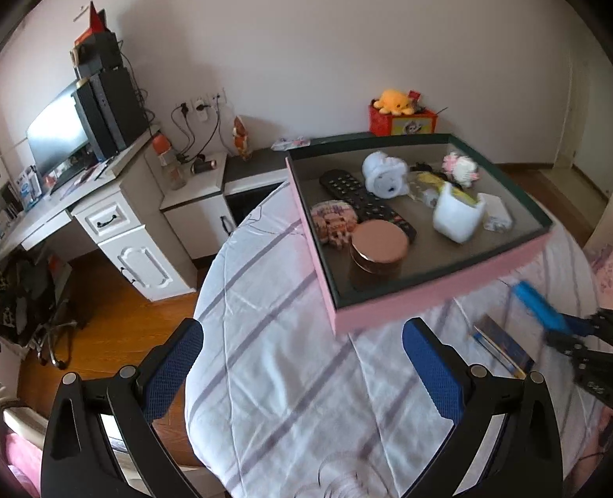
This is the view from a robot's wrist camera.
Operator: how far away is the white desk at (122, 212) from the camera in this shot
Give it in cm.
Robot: 68.2cm
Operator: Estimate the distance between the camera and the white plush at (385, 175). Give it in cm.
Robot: 26.1cm
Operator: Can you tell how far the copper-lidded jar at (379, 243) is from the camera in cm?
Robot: 17.9cm
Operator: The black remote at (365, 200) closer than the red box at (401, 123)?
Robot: Yes
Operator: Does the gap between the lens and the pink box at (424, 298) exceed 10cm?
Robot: Yes
